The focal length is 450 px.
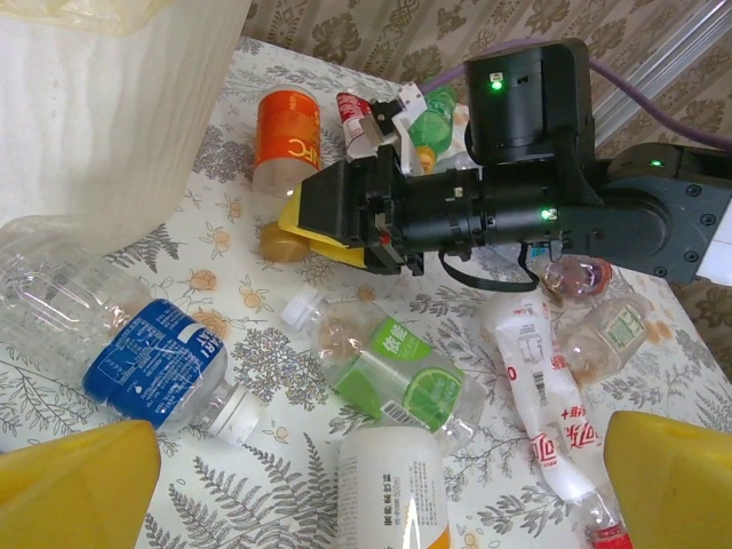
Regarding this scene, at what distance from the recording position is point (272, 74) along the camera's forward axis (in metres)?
0.512

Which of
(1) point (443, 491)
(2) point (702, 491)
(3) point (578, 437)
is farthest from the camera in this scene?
(3) point (578, 437)

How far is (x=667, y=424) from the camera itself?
0.270 feet

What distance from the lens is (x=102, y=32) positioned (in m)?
0.164

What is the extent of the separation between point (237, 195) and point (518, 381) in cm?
30.0

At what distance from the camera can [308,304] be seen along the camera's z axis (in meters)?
0.319

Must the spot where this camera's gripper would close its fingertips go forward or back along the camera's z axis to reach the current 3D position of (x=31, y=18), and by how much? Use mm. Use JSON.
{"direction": "forward", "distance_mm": 54}

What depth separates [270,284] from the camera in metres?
0.361

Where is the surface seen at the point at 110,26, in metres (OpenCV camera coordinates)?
(-0.096, -0.092, 0.162)

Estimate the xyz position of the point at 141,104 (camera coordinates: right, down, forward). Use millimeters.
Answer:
(-109, -82, 211)

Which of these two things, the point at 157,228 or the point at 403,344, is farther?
the point at 157,228

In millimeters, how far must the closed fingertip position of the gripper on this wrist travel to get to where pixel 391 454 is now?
176

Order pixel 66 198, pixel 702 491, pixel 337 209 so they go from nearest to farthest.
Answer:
1. pixel 702 491
2. pixel 66 198
3. pixel 337 209

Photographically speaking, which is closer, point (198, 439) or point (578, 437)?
point (198, 439)

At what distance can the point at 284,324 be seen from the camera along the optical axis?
347 mm

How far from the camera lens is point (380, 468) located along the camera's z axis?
24.7cm

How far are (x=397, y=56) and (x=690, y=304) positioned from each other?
0.625 m

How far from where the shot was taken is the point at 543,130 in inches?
10.13

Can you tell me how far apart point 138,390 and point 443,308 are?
0.286m

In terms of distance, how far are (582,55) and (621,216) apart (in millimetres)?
95

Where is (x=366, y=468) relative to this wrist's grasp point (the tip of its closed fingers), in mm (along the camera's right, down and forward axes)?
(-4, 73, 152)

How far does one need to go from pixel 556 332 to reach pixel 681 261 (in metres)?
0.272

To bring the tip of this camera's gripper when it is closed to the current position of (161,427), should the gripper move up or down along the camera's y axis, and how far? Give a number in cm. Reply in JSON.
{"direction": "down", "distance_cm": 4.6}

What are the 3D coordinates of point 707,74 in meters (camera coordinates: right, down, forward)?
(0.554, -0.329, 0.724)

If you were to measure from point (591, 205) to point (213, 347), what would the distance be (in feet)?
0.744

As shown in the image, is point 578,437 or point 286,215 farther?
point 578,437

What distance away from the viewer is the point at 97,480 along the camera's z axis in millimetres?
75
